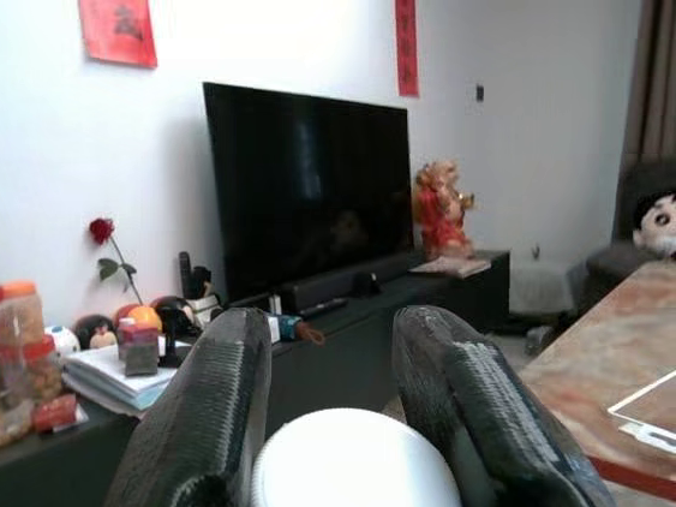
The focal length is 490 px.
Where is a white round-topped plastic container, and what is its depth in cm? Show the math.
Location: (357, 497)
Opposite edges: (252, 492), (458, 492)
Span in the image = 458 - 252 = 206 px
Physical span ≈ 2.7 cm
Distance from the camera = focal length × physical span / span in the image = 490 × 2.7 / 206 = 6.4 cm
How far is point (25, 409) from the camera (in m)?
0.874
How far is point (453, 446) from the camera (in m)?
0.067
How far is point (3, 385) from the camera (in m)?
0.849
